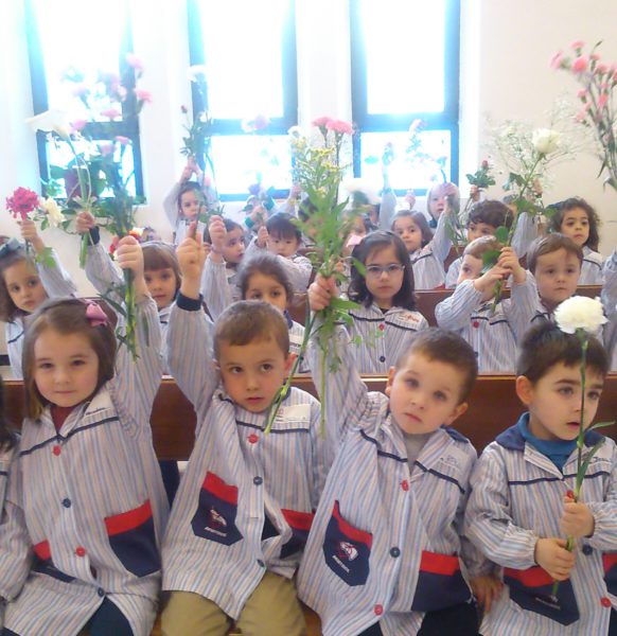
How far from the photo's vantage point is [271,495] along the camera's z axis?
183cm

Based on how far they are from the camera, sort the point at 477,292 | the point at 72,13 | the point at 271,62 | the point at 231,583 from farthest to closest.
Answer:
the point at 271,62
the point at 72,13
the point at 477,292
the point at 231,583

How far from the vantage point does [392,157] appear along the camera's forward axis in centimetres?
397

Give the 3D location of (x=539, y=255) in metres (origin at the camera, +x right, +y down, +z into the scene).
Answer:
(1.14, -0.31, 2.94)

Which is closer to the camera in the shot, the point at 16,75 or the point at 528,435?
the point at 528,435

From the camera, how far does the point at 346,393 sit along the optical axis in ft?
5.78

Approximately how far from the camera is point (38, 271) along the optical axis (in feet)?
9.83

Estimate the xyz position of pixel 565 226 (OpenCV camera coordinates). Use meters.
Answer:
(1.78, -0.64, 4.13)

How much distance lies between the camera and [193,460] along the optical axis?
1.87 metres

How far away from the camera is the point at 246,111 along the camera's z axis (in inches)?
278

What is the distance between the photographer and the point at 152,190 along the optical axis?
6.71 m

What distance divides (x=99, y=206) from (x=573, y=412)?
1.42 meters

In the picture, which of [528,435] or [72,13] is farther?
[72,13]

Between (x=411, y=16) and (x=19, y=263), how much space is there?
5829 mm

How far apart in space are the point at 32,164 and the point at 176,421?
18.7 feet

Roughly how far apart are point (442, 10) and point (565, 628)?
6950 millimetres

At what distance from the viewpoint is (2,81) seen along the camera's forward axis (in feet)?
20.9

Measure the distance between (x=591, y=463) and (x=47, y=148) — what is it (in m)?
6.78

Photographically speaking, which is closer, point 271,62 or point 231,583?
point 231,583

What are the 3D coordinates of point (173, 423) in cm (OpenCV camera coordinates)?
(-49, 38, 216)

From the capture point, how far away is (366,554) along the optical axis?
5.44ft

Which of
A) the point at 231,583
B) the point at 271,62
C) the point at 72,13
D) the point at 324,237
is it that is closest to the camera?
the point at 324,237

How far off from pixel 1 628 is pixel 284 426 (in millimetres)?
937
